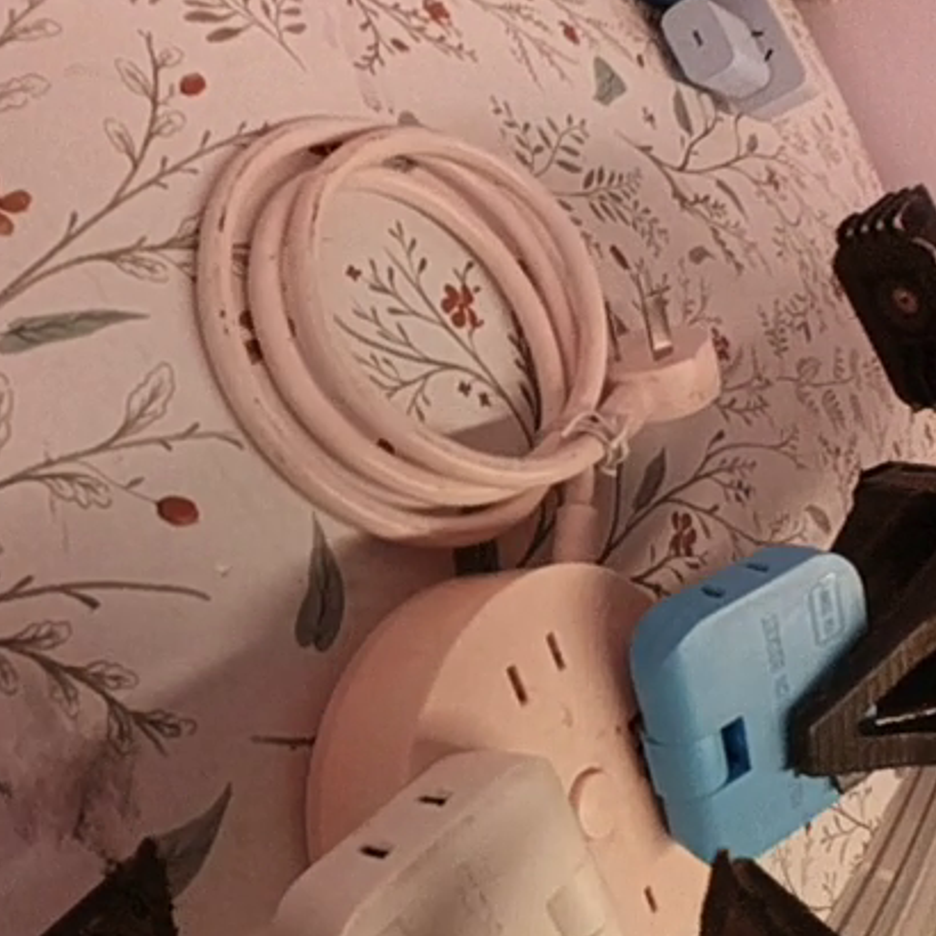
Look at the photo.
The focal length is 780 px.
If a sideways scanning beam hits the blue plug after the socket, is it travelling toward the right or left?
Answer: right
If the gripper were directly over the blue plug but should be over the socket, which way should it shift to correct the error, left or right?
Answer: left
